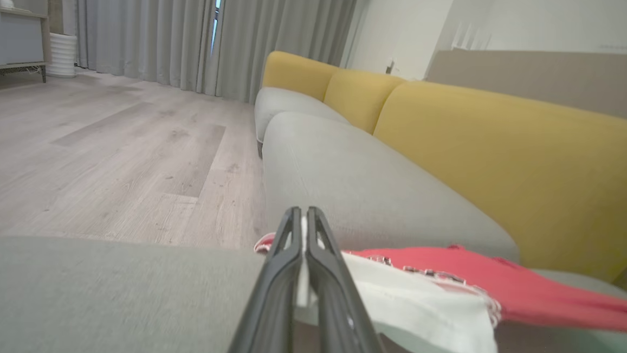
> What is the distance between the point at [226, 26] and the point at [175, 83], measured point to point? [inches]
34.1in
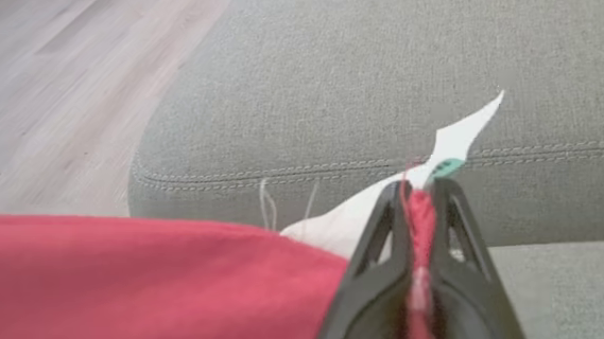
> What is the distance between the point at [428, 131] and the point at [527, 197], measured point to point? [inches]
3.1in
